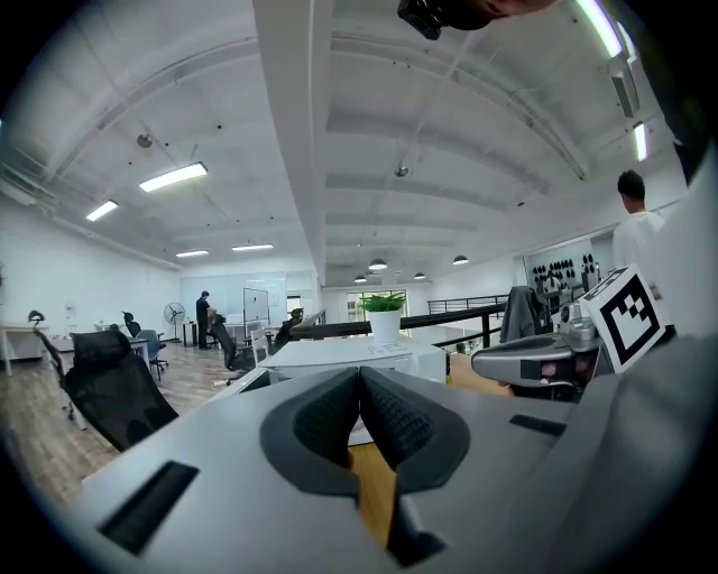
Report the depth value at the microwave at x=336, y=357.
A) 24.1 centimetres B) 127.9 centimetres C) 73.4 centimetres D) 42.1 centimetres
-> D
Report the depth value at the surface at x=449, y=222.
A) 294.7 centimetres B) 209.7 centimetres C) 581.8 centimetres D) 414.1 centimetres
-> C
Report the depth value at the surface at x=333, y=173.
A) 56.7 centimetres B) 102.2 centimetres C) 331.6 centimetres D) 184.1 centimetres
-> C
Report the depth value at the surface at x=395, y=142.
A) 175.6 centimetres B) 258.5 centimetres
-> B
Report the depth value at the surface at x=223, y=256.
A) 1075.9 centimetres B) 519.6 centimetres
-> B
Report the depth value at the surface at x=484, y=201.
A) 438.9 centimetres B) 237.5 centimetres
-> A
